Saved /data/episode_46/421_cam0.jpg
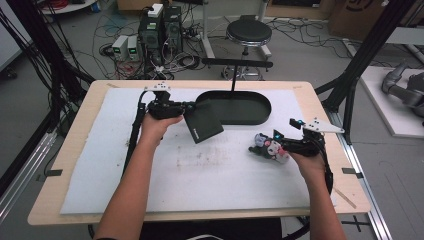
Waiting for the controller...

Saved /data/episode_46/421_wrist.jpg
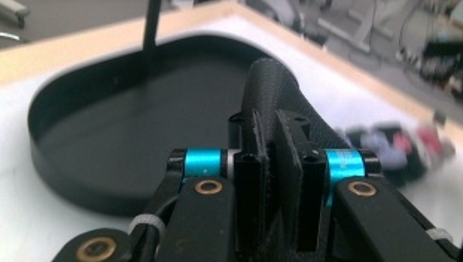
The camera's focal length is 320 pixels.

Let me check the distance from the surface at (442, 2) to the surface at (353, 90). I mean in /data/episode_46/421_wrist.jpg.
479.1 cm
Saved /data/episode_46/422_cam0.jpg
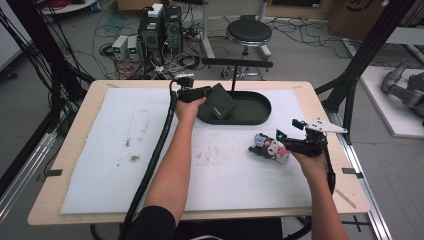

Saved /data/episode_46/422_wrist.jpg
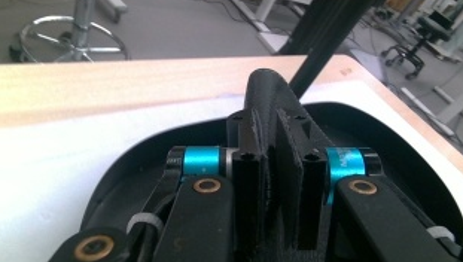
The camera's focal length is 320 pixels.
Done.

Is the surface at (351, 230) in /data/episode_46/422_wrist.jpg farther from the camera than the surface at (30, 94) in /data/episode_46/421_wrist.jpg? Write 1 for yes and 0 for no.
0
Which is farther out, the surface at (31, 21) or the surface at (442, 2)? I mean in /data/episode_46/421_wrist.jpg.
the surface at (442, 2)
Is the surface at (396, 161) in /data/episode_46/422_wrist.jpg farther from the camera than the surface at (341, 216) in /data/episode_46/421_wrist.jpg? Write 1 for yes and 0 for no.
1
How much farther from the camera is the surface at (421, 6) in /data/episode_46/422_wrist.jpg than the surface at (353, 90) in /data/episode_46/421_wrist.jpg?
299.1 cm
